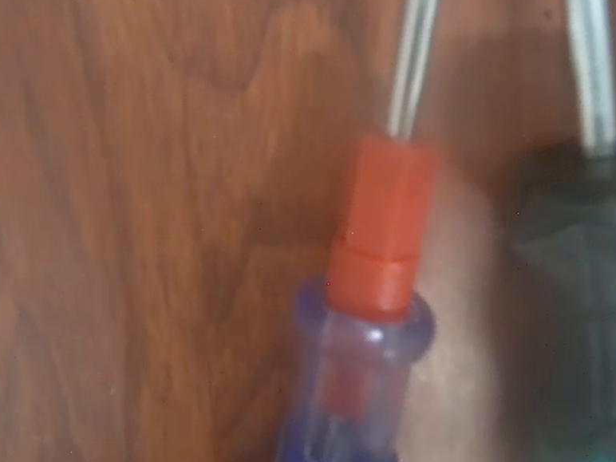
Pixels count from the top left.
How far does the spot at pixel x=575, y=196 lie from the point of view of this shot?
7.4cm

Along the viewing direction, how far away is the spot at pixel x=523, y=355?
9.8cm

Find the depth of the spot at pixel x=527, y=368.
9.9cm

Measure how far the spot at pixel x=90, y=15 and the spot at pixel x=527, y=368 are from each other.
9.1cm

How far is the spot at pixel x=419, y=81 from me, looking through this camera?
8.2cm

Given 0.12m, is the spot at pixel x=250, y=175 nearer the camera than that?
Yes

